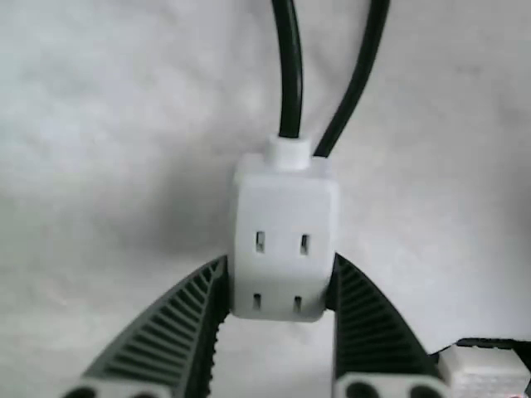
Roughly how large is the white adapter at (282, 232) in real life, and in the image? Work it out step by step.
Physical span ~ 5.3 cm
Edges: (278, 320), (288, 138)
Span in pixels = sqrt((288 - 278)**2 + (320 - 138)**2) = 182 px
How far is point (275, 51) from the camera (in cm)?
9.3
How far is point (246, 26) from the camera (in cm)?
8.7
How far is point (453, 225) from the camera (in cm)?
15.4
